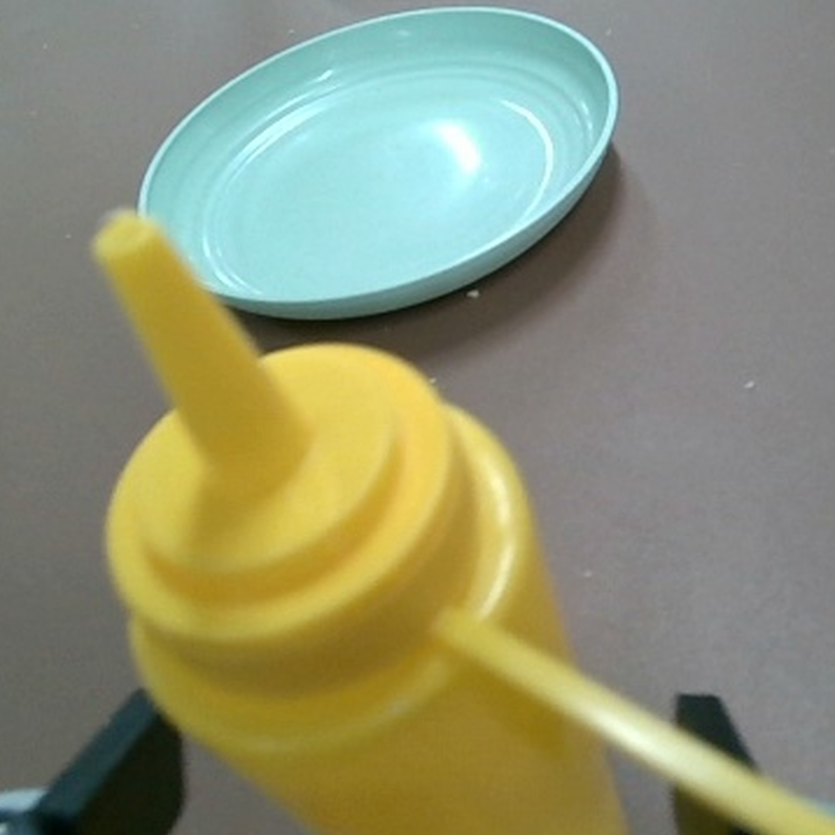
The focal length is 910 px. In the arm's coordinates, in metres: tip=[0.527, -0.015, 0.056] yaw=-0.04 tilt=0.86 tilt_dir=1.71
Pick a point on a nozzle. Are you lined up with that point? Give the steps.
Nozzle: at (248, 432)
Where the gripper would land, going straight down: (502, 818)
Error right in the image ≈ 0.008 m, after correcting for the viewing angle (in raw pixels, the point is left of the landing spot)
Error up in the image ≈ -0.012 m, after correcting for the viewing angle (in raw pixels, the point is above the landing spot)
Image right, in the arm's axes = (cos(yaw), sin(yaw)) = (cos(-0.04), sin(-0.04)) = (0.999, -0.040)
Image up, in the arm's axes = (-sin(yaw), cos(yaw)) = (0.040, 0.999)
Move = error right * image right + error up * image up = 0.008 * (0.999, -0.040) + (-0.012) * (0.040, 0.999) = (0.008, -0.012) m
Goal = tip + move = (0.527, -0.015) + (0.008, -0.012) = (0.535, -0.027) m
Length of the move = sqrt(0.008^2 + (-0.012)^2) = 0.014 m
Lined up (within 0.02 m)? 0.014 < 0.02, so yes
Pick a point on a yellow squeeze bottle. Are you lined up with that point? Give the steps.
Yellow squeeze bottle: at (311, 509)
Where the gripper would land, going straight down: (502, 818)
Error right in the image ≈ 0.013 m, after correcting for the viewing angle (in raw pixels, the point is left of the landing spot)
Error up in the image ≈ -0.017 m, after correcting for the viewing angle (in raw pixels, the point is above the landing spot)
Image right, in the arm's axes = (cos(yaw), sin(yaw)) = (cos(-0.04), sin(-0.04)) = (0.999, -0.040)
Image up, in the arm's axes = (-sin(yaw), cos(yaw)) = (0.040, 0.999)
Move = error right * image right + error up * image up = 0.013 * (0.999, -0.040) + (-0.017) * (0.040, 0.999) = (0.012, -0.018) m
Goal = tip + move = (0.527, -0.015) + (0.012, -0.018) = (0.539, -0.033) m
Length of the move = sqrt(0.012^2 + (-0.018)^2) = 0.022 m
Lined up (within 0.02 m)? 0.022 >= 0.02, so no
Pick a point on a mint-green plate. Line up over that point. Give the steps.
Mint-green plate: at (388, 159)
Where the gripper would land, going straight down: (502, 818)
Error right in the image ≈ -0.043 m
Error up in the image ≈ 0.267 m
Image right, in the arm's axes = (cos(yaw), sin(yaw)) = (cos(-0.04), sin(-0.04)) = (0.999, -0.040)
Image up, in the arm's axes = (-sin(yaw), cos(yaw)) = (0.040, 0.999)
Move = error right * image right + error up * image up = -0.043 * (0.999, -0.040) + 0.267 * (0.040, 0.999) = (-0.032, 0.268) m
Goal = tip + move = (0.527, -0.015) + (-0.032, 0.268) = (0.495, 0.253) m
Length of the move = sqrt((-0.032)^2 + 0.268^2) = 0.270 m
Lined up already (within 0.02 m)? 0.270 >= 0.02, so no
